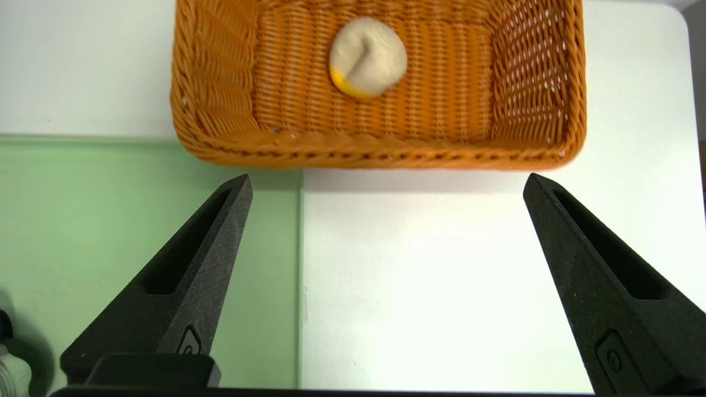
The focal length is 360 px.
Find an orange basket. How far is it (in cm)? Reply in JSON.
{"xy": [483, 106], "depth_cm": 33.4}
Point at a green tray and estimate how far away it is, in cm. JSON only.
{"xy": [101, 196], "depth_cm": 31.0}
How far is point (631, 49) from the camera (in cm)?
38.0
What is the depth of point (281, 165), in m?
0.242
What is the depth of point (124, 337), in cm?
6.2
